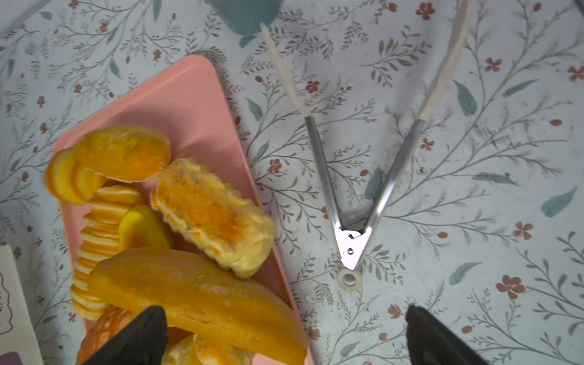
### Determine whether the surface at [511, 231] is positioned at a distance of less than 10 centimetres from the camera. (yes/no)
no

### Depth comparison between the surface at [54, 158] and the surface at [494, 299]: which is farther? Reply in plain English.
The surface at [54, 158] is farther.

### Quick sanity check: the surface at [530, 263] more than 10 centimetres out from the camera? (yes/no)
yes

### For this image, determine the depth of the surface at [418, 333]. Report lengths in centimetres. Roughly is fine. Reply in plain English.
Roughly 9 centimetres.

